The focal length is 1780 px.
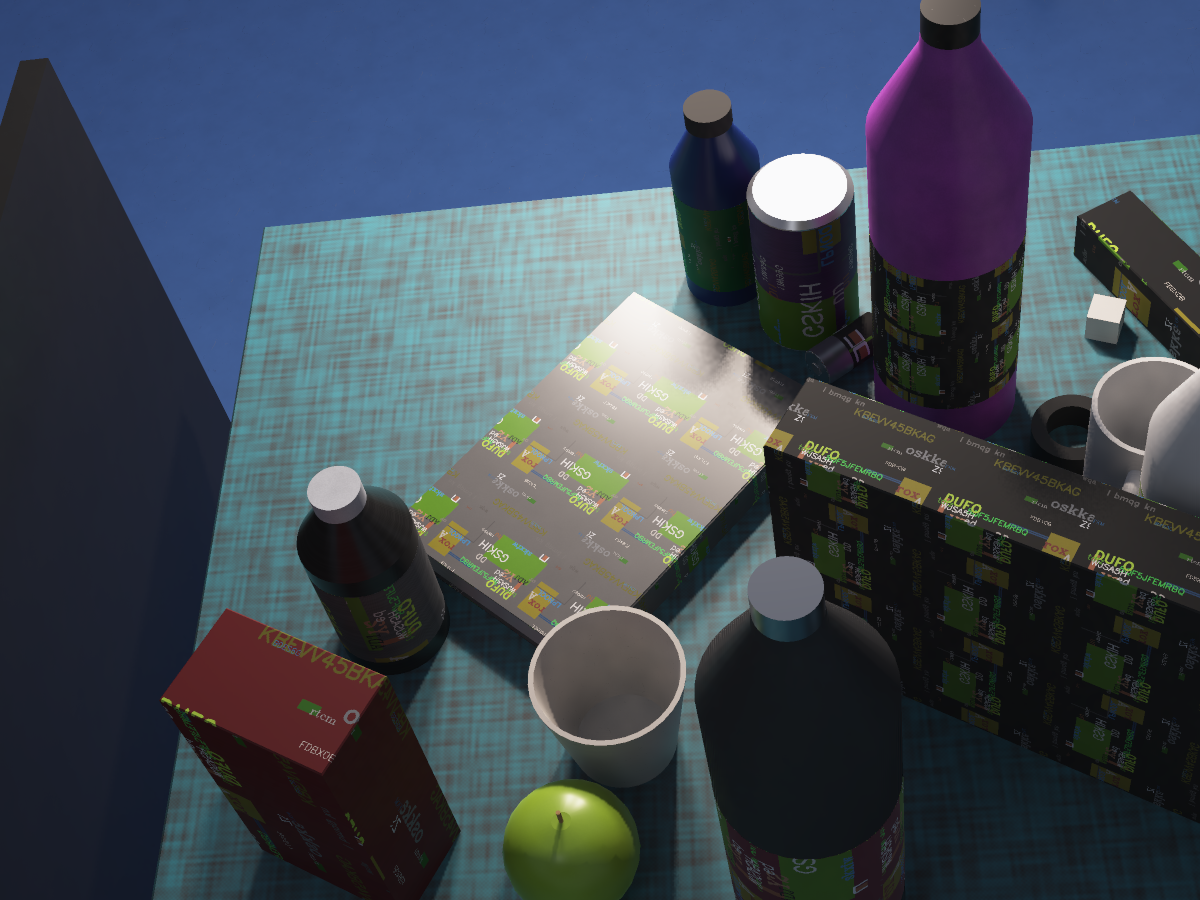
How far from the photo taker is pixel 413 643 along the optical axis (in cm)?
104.9

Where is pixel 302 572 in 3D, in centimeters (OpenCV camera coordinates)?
(-18.8, 7.7, 112.3)

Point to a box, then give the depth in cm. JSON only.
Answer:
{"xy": [314, 758], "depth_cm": 83.9}

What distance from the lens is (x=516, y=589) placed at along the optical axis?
1.061 m

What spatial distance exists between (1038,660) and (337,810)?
358 mm

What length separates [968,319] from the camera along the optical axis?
1013mm

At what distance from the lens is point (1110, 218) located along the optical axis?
1153 millimetres

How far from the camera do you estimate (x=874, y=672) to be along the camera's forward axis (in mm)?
736

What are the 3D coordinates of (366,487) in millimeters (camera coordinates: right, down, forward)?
(-132, 21, 1004)

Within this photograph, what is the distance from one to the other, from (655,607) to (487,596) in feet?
0.330

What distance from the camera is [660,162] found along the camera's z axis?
256.0 centimetres

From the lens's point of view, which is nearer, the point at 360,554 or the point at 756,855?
the point at 756,855

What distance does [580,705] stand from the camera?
1020mm

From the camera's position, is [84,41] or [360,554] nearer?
[360,554]

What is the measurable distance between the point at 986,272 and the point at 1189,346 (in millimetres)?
193

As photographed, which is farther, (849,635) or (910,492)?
(910,492)

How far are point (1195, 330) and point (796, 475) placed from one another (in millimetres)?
342

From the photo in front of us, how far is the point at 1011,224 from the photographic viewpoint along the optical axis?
3.178 feet
